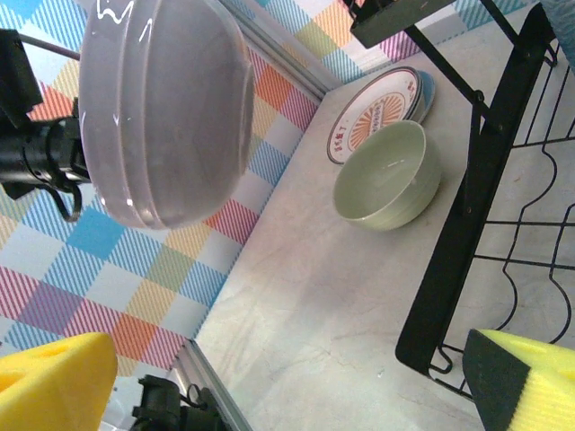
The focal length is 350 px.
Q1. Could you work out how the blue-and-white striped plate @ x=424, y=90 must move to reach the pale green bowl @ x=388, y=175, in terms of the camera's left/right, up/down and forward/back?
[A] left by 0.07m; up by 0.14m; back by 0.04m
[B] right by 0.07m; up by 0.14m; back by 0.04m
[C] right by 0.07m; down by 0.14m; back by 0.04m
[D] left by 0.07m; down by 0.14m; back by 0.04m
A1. D

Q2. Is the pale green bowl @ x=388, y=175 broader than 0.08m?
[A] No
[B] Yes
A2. B

